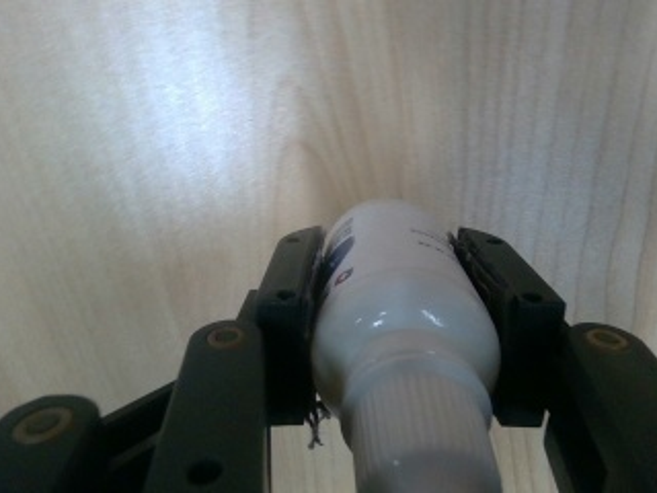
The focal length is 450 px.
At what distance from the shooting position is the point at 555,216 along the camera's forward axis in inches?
5.07

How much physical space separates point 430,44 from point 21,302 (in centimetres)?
14.1

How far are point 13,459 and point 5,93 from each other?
0.329ft

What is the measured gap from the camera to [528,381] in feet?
0.245

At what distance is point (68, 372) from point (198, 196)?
0.263ft

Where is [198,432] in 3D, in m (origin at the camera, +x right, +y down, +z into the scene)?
(-0.015, 0.022, 0.054)

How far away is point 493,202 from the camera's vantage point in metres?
0.127

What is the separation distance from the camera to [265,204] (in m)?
0.127

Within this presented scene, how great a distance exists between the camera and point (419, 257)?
3.10 inches

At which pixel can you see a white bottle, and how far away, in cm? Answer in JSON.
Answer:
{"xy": [403, 309], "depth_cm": 7.0}

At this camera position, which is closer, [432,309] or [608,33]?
[432,309]

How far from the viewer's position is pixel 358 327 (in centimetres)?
7.1

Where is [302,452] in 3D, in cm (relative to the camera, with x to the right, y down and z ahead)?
(-1.0, 7.8, 16.9)

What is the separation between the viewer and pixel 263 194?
0.126 m

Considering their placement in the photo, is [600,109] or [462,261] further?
[600,109]

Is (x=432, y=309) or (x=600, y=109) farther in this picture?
(x=600, y=109)

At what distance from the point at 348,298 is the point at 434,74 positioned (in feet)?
0.228

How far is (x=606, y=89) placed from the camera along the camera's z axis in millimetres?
114
